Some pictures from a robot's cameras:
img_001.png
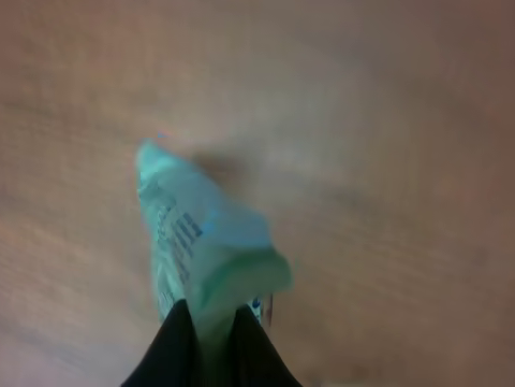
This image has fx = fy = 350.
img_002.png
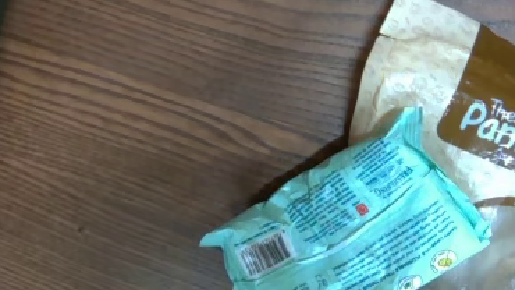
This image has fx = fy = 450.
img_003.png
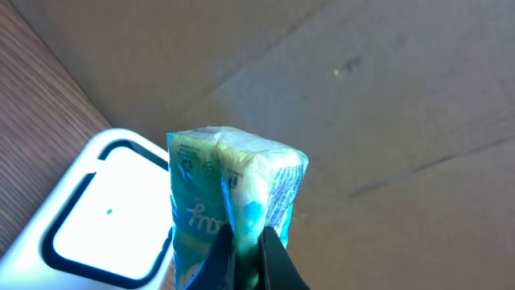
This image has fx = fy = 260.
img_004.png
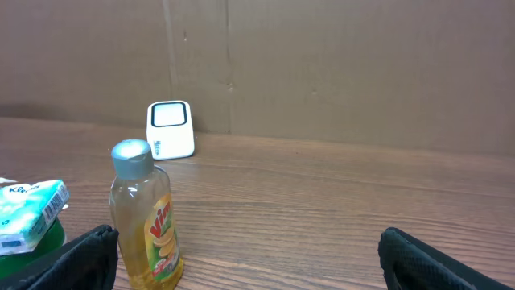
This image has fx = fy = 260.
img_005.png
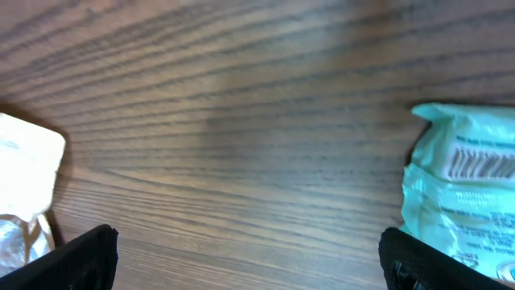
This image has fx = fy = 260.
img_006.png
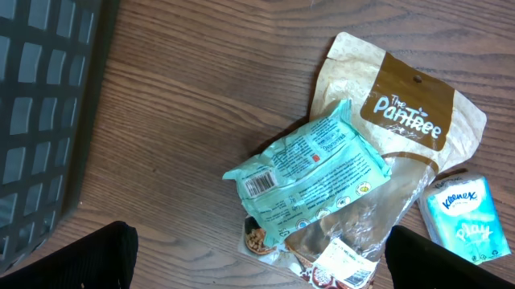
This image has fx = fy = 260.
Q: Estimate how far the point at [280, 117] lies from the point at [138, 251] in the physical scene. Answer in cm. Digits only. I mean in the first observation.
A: 14.5
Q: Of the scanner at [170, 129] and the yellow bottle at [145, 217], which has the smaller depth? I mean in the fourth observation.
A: yellow bottle
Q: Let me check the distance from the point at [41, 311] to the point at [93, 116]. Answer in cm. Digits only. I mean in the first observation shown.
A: 15.0
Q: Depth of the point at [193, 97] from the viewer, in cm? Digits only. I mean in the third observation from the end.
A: 63.7
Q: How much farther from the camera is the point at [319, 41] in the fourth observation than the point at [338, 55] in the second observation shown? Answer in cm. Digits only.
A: 28.0
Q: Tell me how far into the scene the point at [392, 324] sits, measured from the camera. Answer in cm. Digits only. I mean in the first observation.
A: 26.9
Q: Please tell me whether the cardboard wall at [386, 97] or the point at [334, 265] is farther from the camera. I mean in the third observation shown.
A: point at [334, 265]
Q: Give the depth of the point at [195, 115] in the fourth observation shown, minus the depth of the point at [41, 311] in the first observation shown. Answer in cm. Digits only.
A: 41.4
